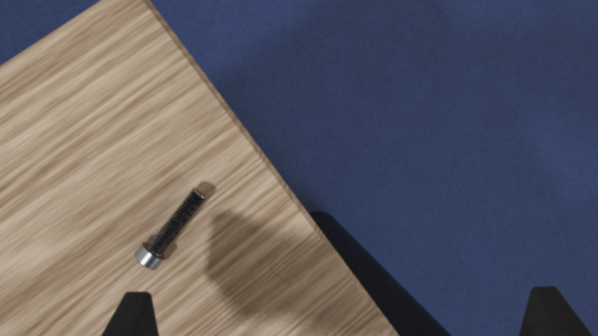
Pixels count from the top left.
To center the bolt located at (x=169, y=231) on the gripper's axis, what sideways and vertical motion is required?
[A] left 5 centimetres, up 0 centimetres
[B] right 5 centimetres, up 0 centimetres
A

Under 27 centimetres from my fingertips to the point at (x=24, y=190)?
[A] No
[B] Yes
B

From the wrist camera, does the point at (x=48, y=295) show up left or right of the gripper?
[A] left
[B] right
A

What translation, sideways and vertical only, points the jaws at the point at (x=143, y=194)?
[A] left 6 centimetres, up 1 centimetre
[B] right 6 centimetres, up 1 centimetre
A

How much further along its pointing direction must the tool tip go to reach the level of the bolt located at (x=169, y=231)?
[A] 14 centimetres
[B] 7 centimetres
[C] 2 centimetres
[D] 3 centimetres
D

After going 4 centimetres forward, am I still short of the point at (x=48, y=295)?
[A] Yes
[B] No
B

